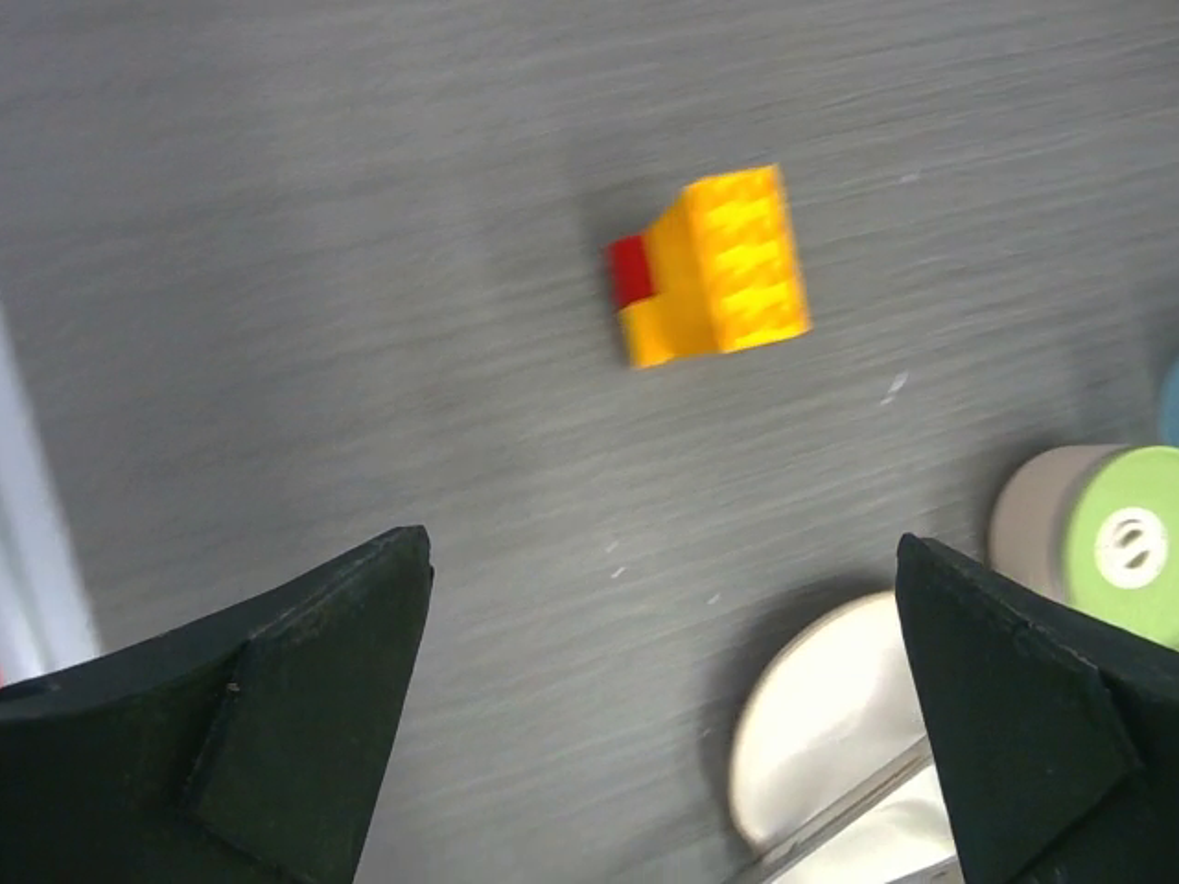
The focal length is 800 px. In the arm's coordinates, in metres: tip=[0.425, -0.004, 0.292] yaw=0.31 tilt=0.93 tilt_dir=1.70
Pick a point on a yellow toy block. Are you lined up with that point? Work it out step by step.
Yellow toy block: pixel (710, 290)
Going straight down, the gripper lands at: (547, 500)
Offset right in the image ~ 0.049 m
Offset up in the image ~ 0.082 m
Image right, in the arm's axes = (cos(yaw), sin(yaw)) = (cos(0.31), sin(0.31)) = (0.952, 0.305)
Image up, in the arm's axes = (-sin(yaw), cos(yaw)) = (-0.305, 0.952)
Move = offset right * image right + offset up * image up = 0.049 * (0.952, 0.305) + 0.082 * (-0.305, 0.952) = (0.022, 0.093) m
Goal = tip + move = (0.425, -0.004) + (0.022, 0.093) = (0.447, 0.089) m
Length of the move = sqrt(0.022**2 + 0.093**2) = 0.096 m
Lined up (within 0.02 m)? 0.096 >= 0.02, so no
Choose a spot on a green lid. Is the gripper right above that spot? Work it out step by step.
Green lid: pixel (1154, 551)
Going straight down, the gripper lands at: (547, 500)
Offset right in the image ~ 0.317 m
Offset up in the image ~ -0.029 m
Image right, in the arm's axes = (cos(yaw), sin(yaw)) = (cos(0.31), sin(0.31)) = (0.952, 0.305)
Image up, in the arm's axes = (-sin(yaw), cos(yaw)) = (-0.305, 0.952)
Move = offset right * image right + offset up * image up = 0.317 * (0.952, 0.305) + (-0.029) * (-0.305, 0.952) = (0.311, 0.069) m
Goal = tip + move = (0.425, -0.004) + (0.311, 0.069) = (0.736, 0.065) m
Length of the move = sqrt(0.311**2 + 0.069**2) = 0.319 m
Lined up (within 0.02 m)? 0.319 >= 0.02, so no
